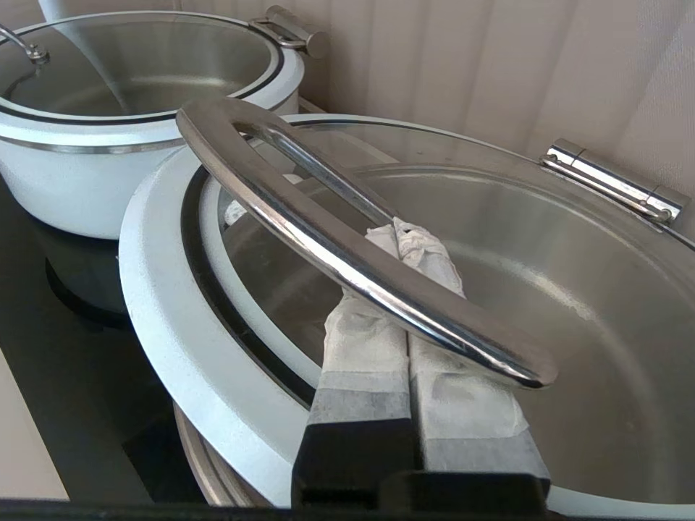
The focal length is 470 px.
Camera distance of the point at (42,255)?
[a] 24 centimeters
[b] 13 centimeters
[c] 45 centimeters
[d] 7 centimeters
c

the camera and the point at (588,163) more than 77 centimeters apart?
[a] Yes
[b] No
b

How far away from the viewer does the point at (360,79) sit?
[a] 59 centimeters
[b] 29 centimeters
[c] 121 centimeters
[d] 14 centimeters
a

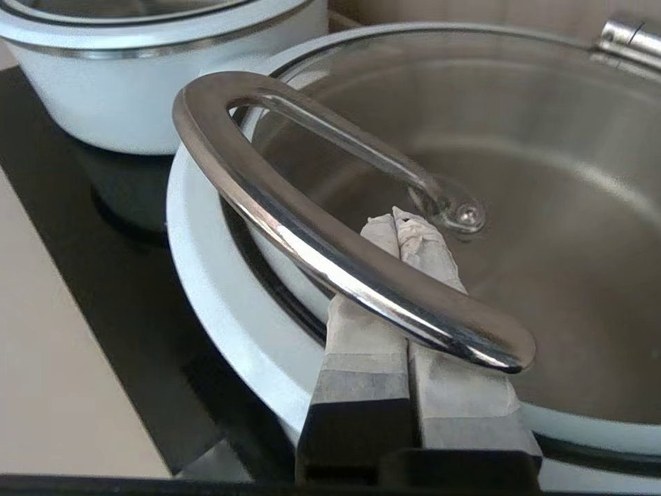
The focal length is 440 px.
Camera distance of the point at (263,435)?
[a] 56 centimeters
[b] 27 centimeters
b

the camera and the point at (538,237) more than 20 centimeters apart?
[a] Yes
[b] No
a

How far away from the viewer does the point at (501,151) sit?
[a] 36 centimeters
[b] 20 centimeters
a

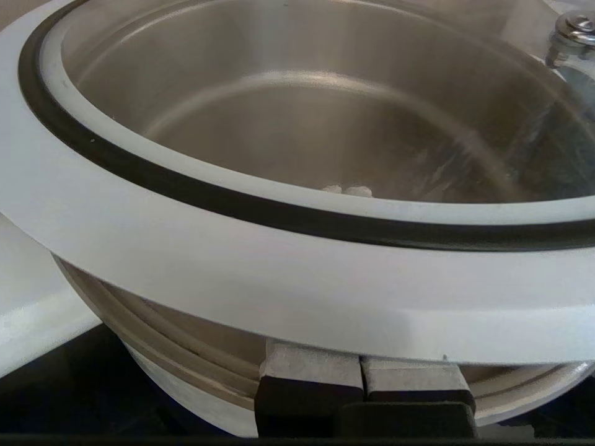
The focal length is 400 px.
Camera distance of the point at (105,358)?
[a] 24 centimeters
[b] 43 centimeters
a

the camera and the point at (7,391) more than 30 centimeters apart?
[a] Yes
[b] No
b

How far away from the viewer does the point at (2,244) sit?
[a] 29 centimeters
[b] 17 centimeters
b

